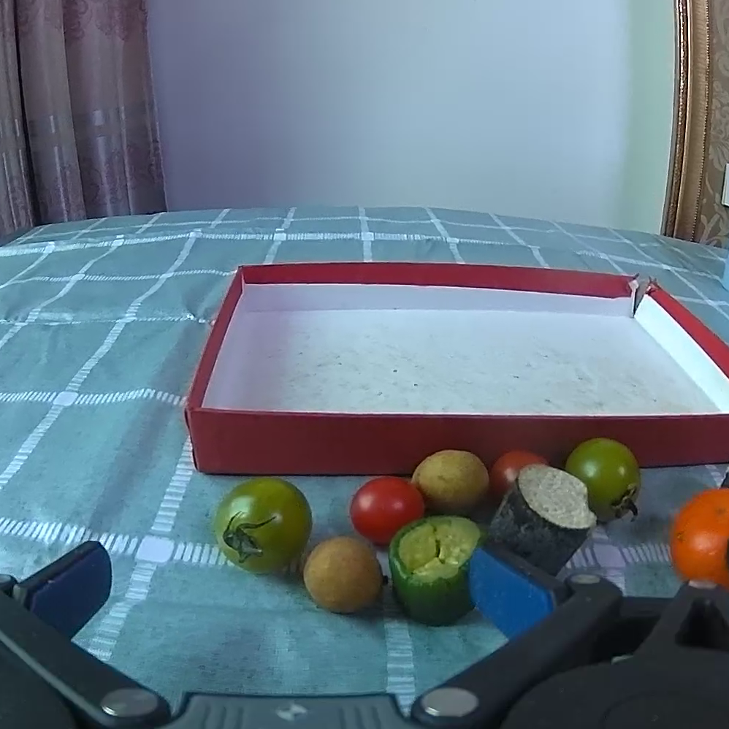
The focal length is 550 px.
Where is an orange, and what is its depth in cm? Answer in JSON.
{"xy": [715, 544], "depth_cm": 15.7}
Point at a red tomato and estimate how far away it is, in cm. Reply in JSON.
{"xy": [386, 508], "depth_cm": 19.8}
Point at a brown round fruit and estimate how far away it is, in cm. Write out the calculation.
Position in the image: (343, 573)
Opposite edges: (302, 577), (382, 572)
Size in the image = √((382 - 302)² + (577 - 572)²) = 80 px
Real size ≈ 2.6 cm
Depth = focal length · real size / size in the image = 550 · 2.6 / 80 = 17.9 cm
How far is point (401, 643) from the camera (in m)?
0.162
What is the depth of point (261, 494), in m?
0.189
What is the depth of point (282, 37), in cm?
105.5
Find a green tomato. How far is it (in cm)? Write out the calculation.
Position in the image: (264, 522)
Opposite edges: (242, 568), (283, 481)
Size in the image = √((283 - 242)² + (568 - 481)²) = 96 px
Real size ≈ 3.4 cm
Depth = focal length · real size / size in the image = 550 · 3.4 / 96 = 19.5 cm
